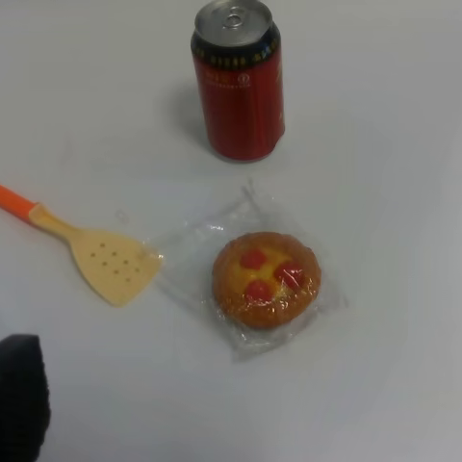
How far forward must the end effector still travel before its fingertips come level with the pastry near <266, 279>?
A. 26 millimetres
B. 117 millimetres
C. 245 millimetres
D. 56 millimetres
C.

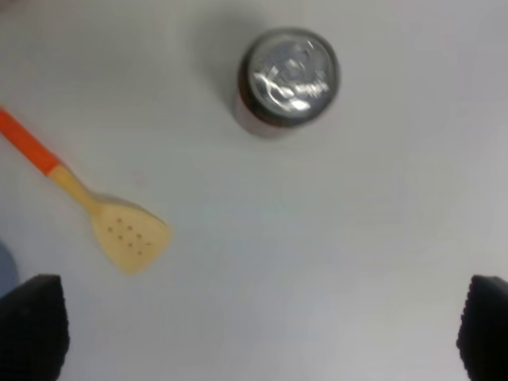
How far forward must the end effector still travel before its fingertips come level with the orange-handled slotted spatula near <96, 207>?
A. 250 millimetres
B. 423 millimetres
A.

